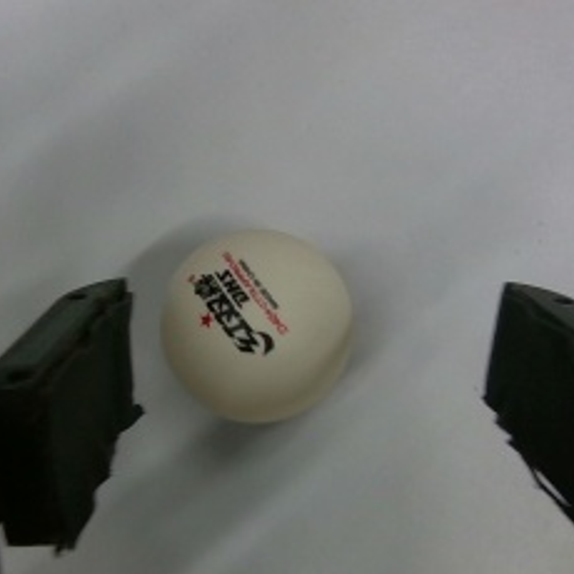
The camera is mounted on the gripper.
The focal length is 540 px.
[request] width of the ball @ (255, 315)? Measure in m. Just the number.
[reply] 0.035
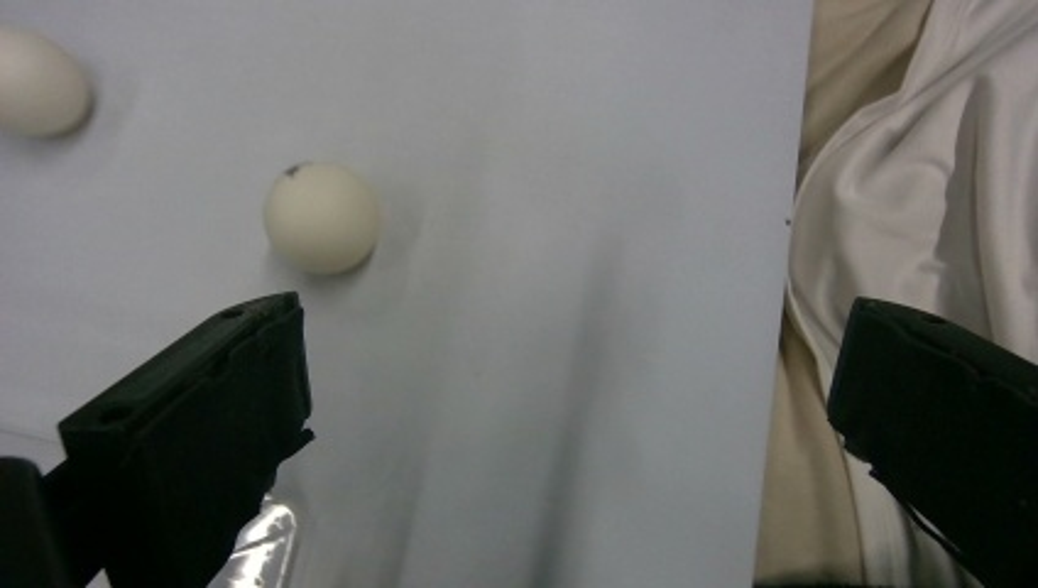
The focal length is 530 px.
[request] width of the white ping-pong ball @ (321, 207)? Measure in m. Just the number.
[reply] 0.037
